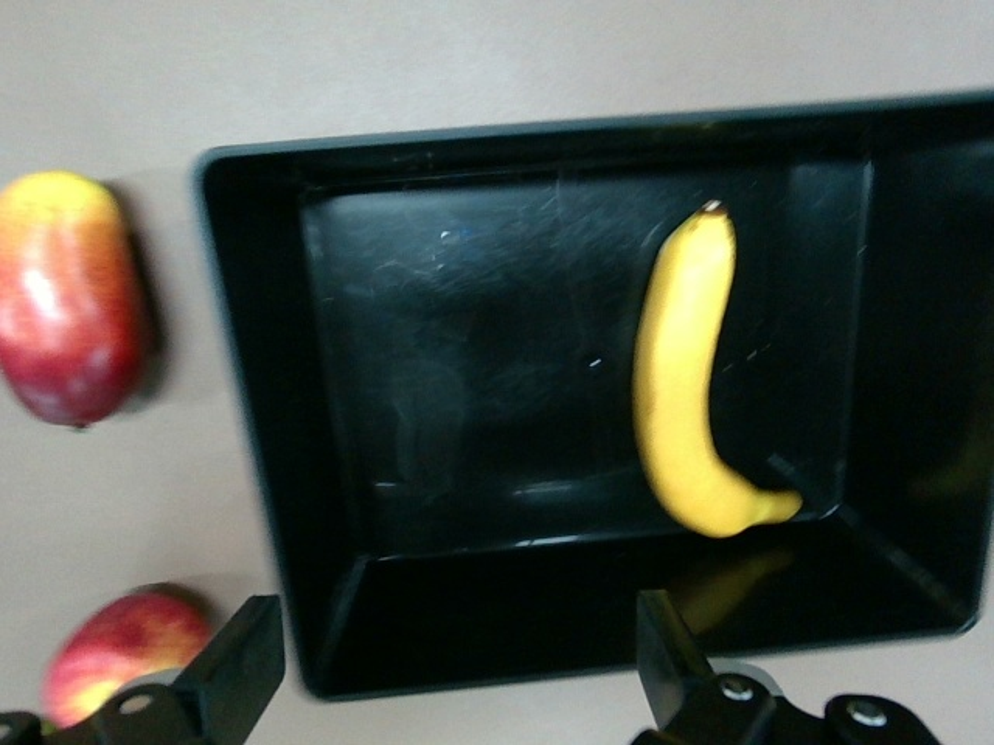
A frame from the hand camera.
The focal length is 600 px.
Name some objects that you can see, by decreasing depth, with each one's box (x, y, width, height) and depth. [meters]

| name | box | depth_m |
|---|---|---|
| black plastic tray | [196, 95, 798, 603] | 0.330 |
| red apple | [43, 590, 168, 136] | 0.326 |
| yellow banana | [632, 202, 169, 335] | 0.294 |
| red apple | [0, 171, 151, 256] | 0.269 |

